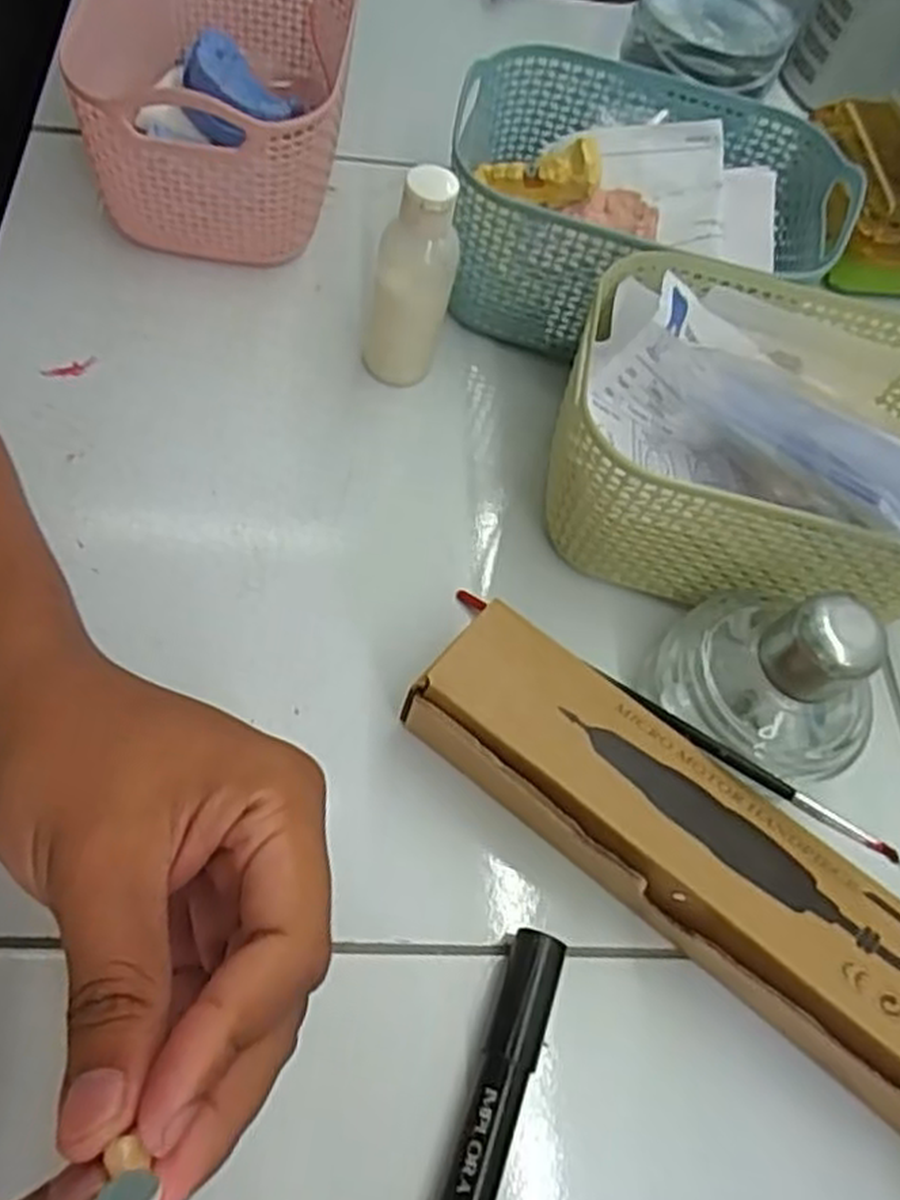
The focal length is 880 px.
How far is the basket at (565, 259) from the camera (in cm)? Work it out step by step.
Edge pixels: (457, 201), (862, 201)
Physical size ~ 19.3 cm
Size in pixels = 862 - 457 = 405 px
Distance = focal length * physical size / size in pixels = 880 * 19.3 / 405 = 41.9 cm
